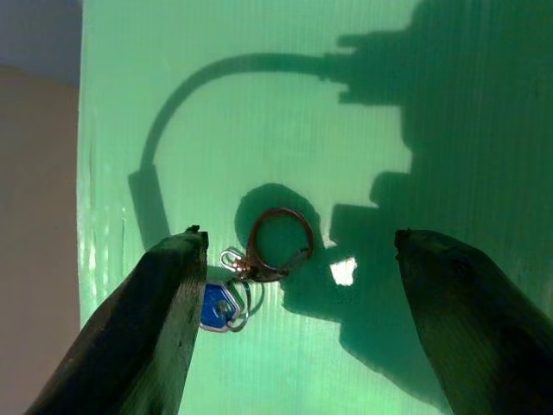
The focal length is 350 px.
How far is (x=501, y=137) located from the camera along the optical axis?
0.101 m

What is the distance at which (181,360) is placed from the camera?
79 mm

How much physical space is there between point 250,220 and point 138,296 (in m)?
0.064

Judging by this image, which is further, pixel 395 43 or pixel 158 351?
pixel 395 43

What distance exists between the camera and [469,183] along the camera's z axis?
0.105 m

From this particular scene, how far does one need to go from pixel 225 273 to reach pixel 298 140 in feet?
0.184

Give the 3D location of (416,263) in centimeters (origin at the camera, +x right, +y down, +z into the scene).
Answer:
(3.6, 1.5, 9.0)

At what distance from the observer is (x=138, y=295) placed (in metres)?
0.067

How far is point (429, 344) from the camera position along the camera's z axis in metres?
0.086

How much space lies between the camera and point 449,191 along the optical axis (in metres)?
0.106

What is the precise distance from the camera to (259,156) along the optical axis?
0.403 feet

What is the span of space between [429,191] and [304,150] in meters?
0.042

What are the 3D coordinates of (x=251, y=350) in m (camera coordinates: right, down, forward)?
(-0.010, 0.055, 0.133)

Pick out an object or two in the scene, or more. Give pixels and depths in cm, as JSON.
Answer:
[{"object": "keys", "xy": [251, 277], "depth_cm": 12.7}]

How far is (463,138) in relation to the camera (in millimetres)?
104

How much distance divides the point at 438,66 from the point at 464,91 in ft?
0.035
